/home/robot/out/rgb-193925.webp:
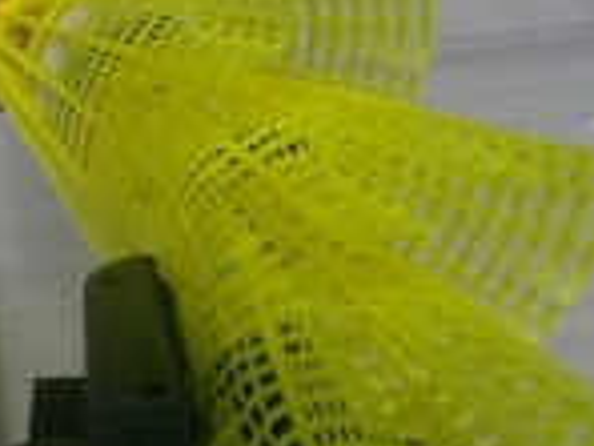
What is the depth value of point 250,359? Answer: about 84 mm
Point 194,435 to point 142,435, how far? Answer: about 7 mm
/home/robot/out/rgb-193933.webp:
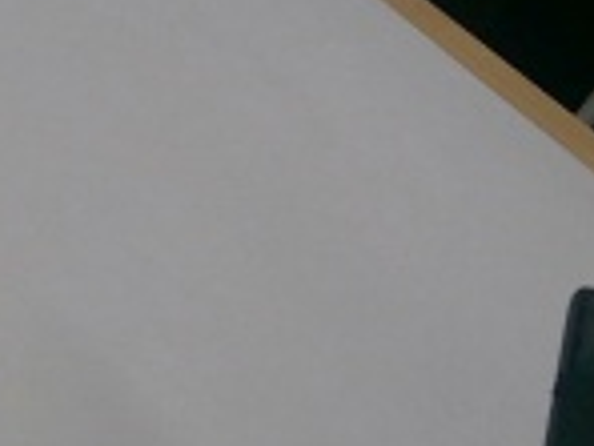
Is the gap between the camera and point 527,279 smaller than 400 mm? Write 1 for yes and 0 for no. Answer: 1
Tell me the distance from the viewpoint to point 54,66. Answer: about 287 mm
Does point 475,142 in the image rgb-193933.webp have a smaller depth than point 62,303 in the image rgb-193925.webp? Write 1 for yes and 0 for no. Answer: 0
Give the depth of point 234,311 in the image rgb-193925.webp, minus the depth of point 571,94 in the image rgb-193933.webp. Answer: -1700 mm
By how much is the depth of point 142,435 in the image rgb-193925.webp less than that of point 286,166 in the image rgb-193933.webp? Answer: 237 mm
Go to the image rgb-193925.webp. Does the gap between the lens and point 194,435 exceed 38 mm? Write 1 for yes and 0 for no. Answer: 1
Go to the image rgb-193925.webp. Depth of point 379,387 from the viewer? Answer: about 82 mm
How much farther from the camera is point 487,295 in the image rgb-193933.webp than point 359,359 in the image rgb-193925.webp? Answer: 234 mm
